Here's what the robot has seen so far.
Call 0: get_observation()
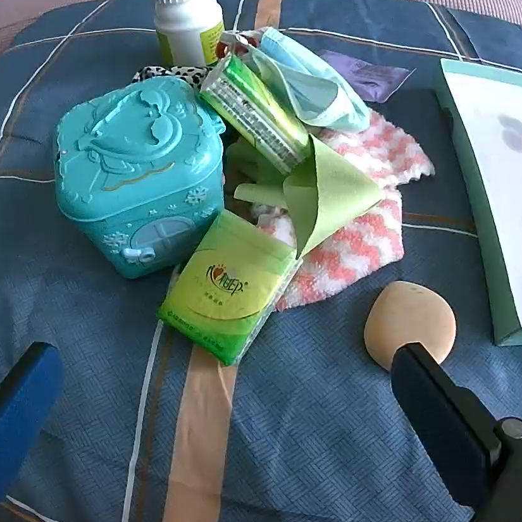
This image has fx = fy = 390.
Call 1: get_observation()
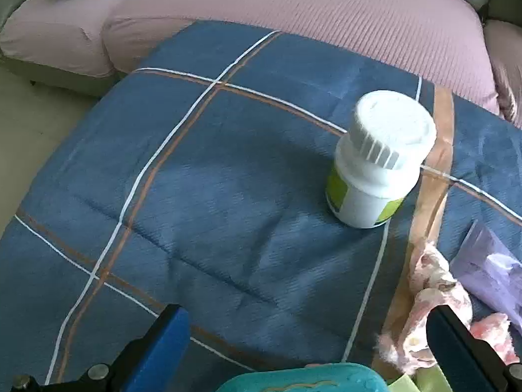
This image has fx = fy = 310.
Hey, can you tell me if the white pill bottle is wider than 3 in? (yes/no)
No
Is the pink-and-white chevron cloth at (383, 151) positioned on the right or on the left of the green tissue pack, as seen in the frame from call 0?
Right
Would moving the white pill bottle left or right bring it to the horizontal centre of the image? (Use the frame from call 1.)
Left
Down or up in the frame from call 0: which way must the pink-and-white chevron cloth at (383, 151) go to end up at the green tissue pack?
Down
